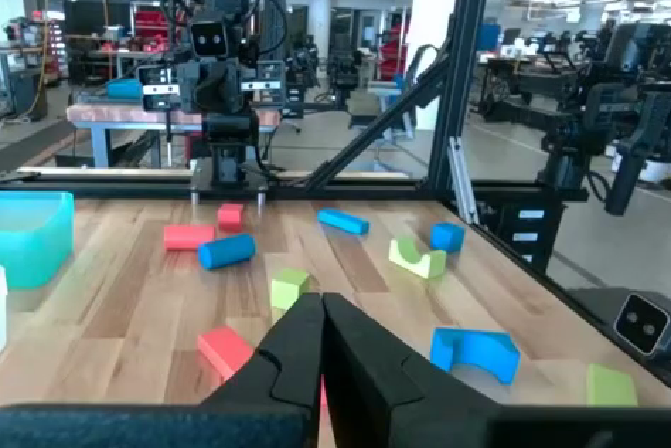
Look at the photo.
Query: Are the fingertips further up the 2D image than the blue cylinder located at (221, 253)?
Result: No
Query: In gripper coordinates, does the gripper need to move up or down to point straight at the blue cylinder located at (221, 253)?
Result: Down
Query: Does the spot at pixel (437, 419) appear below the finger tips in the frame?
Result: Yes
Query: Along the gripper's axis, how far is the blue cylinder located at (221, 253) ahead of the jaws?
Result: 383 mm
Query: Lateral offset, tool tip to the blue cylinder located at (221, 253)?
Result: 85 mm to the left
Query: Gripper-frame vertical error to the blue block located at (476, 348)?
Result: 159 mm down
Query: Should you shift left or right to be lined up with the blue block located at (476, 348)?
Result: Right
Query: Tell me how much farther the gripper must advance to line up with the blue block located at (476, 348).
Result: 227 mm
